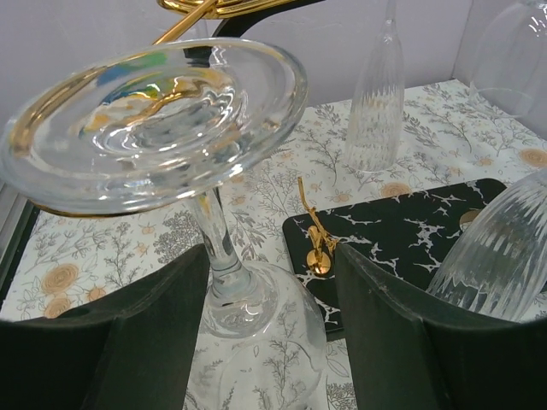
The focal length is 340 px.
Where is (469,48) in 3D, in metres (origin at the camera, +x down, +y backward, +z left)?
(-0.278, -0.575, -0.339)

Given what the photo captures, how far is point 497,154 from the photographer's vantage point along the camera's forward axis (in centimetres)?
45.2

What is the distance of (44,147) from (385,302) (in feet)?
0.281

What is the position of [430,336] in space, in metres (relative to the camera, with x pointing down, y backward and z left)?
(0.022, -0.058, -0.027)

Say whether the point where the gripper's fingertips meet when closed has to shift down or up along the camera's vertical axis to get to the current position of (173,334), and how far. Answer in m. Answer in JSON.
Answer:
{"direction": "down", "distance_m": 0.018}

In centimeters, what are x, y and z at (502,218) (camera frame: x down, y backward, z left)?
(0.5, -16.6, -11.5)

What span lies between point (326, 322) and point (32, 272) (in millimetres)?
335

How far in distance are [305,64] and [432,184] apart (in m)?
0.305

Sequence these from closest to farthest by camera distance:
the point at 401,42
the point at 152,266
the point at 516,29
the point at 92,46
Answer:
1. the point at 152,266
2. the point at 516,29
3. the point at 92,46
4. the point at 401,42

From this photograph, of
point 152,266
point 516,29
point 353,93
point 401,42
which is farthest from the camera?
point 353,93

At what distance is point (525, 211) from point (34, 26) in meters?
0.589

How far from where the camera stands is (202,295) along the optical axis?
137 millimetres

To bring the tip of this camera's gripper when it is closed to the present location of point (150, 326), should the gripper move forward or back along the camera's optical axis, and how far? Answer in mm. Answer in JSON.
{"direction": "back", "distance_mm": 69}

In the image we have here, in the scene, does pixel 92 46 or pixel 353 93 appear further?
pixel 353 93

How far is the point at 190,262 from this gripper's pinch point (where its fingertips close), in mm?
42

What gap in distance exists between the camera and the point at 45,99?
0.082 meters

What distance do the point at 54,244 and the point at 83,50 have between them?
28.4 cm

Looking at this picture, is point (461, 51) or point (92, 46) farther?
point (461, 51)

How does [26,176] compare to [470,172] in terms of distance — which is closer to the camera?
[26,176]

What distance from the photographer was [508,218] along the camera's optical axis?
164 mm

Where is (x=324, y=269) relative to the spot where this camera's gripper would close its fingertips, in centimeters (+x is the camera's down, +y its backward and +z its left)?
(3.9, -17.4, -5.0)

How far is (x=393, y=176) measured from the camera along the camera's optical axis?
43.9 cm

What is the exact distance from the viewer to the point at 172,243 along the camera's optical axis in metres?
0.392

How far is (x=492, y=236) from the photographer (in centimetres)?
17.1

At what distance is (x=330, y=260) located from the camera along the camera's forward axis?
330 millimetres

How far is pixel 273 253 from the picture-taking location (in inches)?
14.51

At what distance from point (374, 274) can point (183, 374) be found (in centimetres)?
7.0
